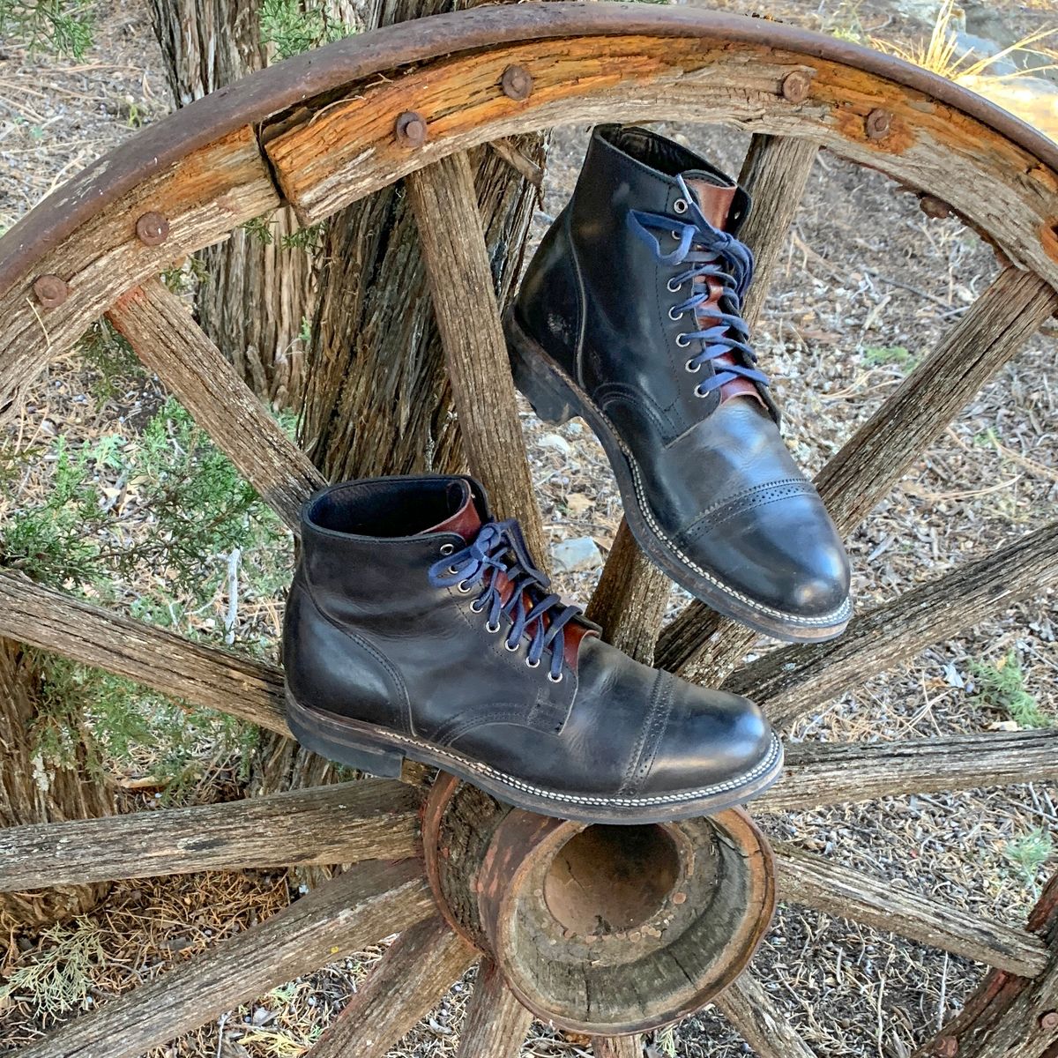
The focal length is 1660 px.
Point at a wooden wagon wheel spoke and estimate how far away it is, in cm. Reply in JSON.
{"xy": [765, 234], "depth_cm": 107.9}
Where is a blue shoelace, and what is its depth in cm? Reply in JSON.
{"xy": [715, 265], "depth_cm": 100.4}
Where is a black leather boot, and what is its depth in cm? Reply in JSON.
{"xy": [675, 383], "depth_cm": 100.5}
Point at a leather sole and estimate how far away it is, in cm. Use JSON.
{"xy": [507, 787], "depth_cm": 101.7}
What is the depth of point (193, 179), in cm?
91.0
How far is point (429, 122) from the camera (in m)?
0.937
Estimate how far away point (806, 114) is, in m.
1.008
